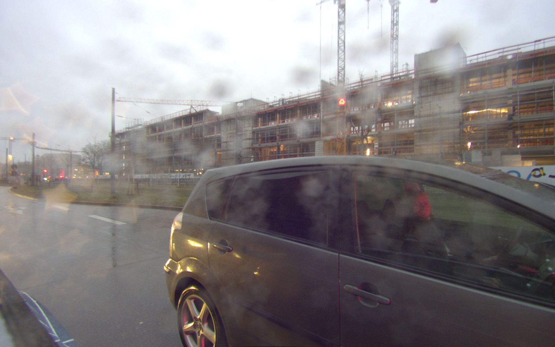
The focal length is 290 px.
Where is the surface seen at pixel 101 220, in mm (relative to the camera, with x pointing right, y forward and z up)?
(-5897, 9875, -1588)

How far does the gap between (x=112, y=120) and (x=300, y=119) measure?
120 feet

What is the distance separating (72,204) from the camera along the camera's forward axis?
611 inches

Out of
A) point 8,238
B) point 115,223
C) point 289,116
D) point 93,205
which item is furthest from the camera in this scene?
point 289,116

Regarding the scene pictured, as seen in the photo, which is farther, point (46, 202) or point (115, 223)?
point (46, 202)

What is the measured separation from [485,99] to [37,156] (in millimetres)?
70863

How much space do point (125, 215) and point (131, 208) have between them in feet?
8.31

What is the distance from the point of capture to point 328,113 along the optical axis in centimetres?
5248

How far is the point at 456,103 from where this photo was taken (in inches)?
1530

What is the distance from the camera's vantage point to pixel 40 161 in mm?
50728

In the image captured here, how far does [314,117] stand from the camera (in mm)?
65555

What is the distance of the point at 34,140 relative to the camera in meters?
54.2

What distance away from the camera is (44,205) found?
15.6 meters

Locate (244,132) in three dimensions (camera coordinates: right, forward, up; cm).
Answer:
(-677, 6766, 916)

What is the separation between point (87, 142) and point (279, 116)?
37.8 meters

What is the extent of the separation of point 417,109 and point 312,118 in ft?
64.0

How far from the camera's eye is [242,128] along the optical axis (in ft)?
224

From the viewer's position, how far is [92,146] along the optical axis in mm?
29743

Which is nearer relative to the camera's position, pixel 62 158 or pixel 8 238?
pixel 8 238

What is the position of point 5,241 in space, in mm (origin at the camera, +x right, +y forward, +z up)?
(-6239, 6719, -1558)

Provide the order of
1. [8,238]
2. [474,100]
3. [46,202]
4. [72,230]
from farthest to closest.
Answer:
[474,100]
[46,202]
[72,230]
[8,238]

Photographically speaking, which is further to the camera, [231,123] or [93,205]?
[231,123]

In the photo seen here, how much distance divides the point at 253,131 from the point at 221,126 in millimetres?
16027
